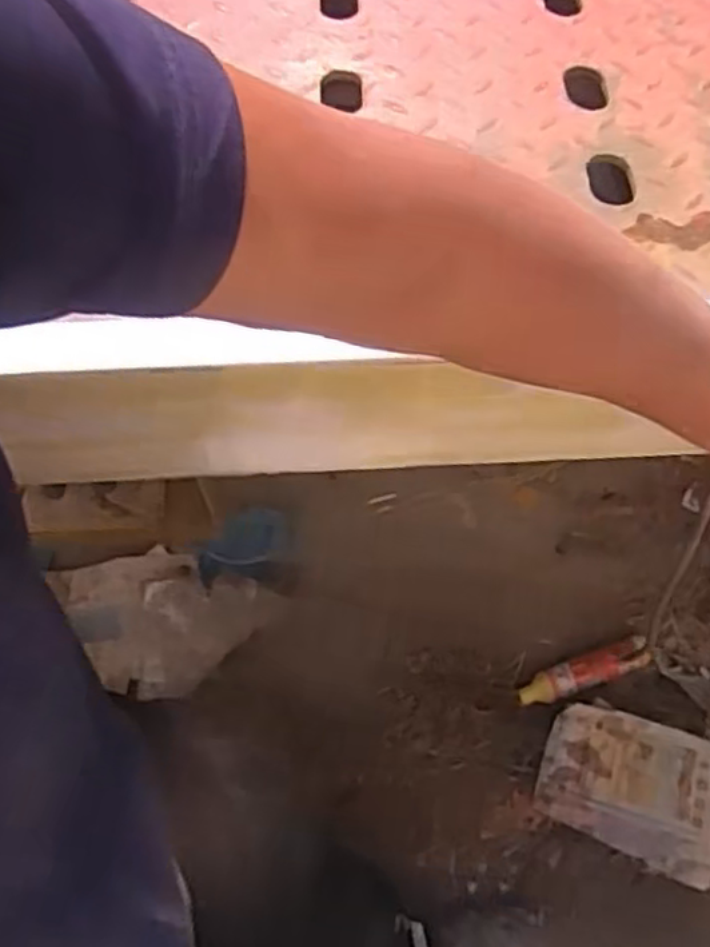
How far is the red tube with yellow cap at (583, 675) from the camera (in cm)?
145.7
